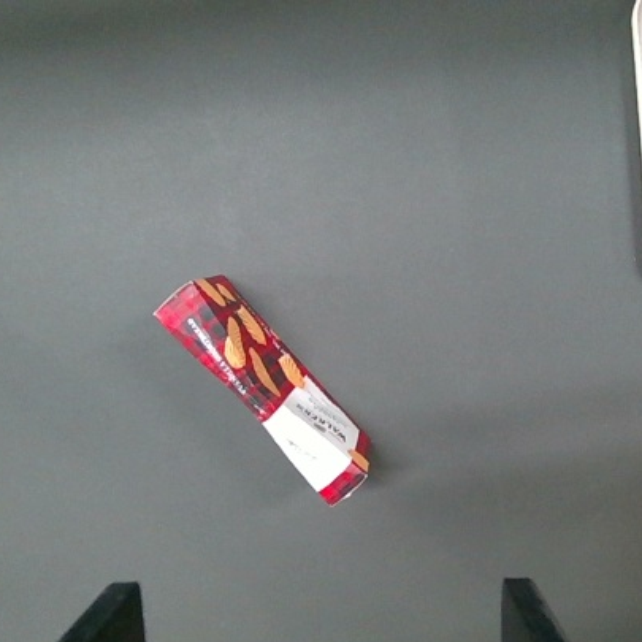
| the red tartan box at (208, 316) from gripper fingertips | 35.3 centimeters |
